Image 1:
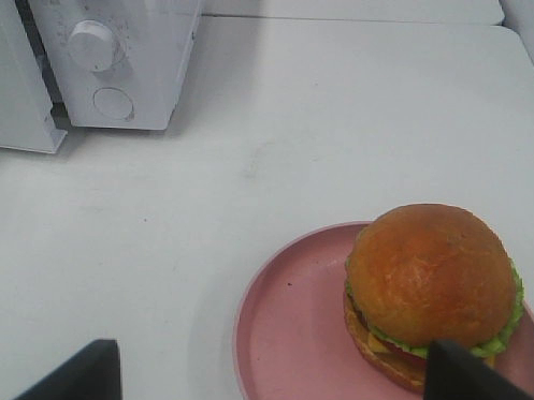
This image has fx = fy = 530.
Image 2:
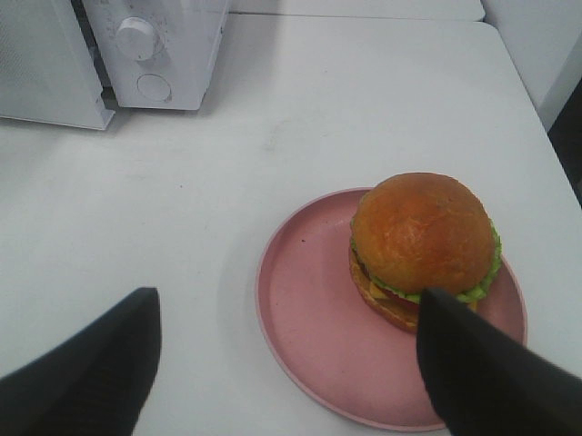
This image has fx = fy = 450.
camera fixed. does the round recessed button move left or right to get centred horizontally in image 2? Right
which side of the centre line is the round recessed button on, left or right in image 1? Left
